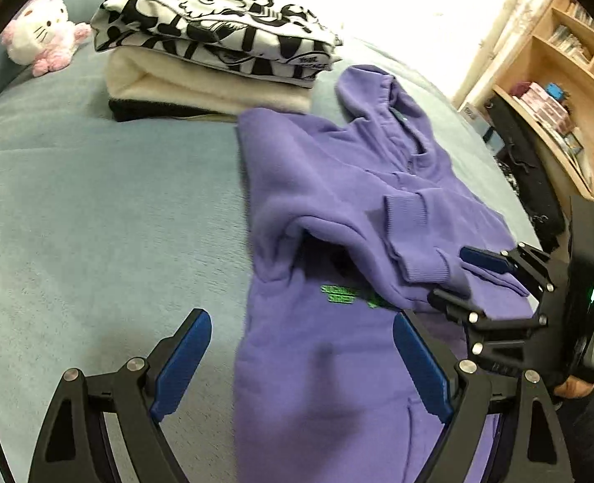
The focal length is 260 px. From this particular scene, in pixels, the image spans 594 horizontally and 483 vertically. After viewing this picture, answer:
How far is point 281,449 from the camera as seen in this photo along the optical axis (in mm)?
114

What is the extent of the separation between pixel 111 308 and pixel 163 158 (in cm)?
14.9

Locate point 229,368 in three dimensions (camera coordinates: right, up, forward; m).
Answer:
(-0.042, -0.080, 0.144)

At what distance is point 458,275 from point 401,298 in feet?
0.226

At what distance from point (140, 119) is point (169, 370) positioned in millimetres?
298

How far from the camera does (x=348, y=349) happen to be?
169 mm

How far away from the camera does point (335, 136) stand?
1.041 feet

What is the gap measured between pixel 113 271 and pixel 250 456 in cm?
15.1

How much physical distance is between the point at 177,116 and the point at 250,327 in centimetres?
26.4

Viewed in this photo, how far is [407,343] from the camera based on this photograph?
97 millimetres

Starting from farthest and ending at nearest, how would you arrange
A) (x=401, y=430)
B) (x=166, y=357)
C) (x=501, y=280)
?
(x=501, y=280) > (x=401, y=430) > (x=166, y=357)

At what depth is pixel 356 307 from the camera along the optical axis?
0.190 meters

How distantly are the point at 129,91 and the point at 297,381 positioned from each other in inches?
13.25

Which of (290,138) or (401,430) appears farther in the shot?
(290,138)

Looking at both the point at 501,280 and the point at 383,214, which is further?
the point at 501,280

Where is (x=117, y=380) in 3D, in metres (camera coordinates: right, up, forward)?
(-0.057, -0.044, 0.058)

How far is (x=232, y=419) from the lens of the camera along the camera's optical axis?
0.412ft

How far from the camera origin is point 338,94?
423 millimetres

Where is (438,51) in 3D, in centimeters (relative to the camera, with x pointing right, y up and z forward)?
(72.3, 98.5, 89.9)

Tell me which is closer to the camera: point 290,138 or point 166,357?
point 166,357

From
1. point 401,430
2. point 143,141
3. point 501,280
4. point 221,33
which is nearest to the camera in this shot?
point 401,430

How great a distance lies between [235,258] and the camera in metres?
0.188

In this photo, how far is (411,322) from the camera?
9.8 cm
